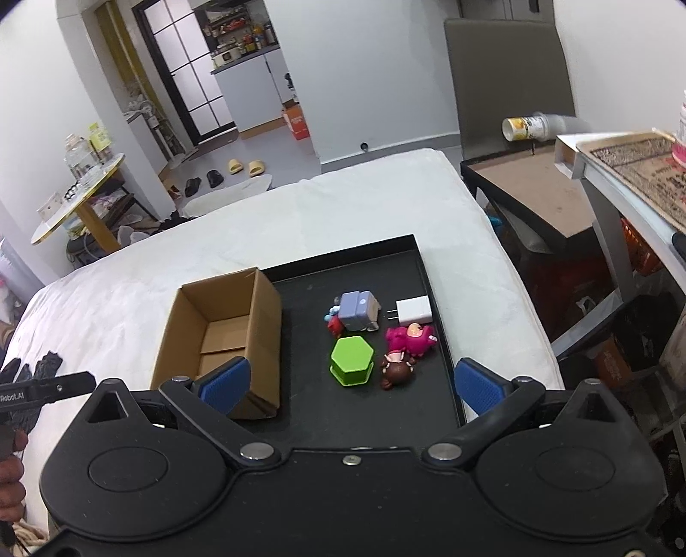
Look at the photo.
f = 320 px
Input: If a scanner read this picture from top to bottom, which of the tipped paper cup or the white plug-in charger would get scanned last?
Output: the white plug-in charger
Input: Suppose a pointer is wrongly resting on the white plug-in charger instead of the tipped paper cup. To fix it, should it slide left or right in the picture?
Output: right
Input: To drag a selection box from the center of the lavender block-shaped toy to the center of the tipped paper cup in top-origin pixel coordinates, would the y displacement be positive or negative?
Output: negative
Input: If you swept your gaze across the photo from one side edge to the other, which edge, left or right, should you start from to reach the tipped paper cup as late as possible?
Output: left
